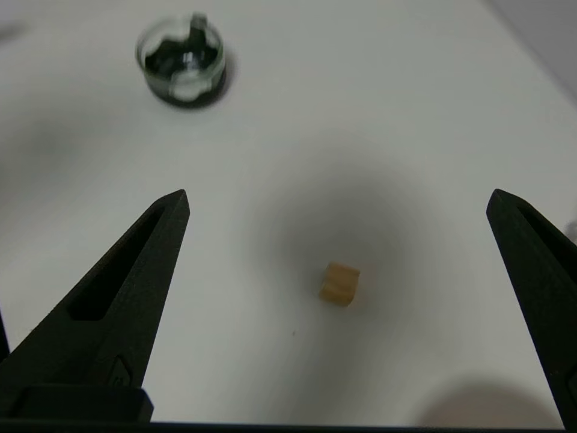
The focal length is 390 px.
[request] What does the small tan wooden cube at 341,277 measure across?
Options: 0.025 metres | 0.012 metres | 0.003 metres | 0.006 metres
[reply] 0.025 metres
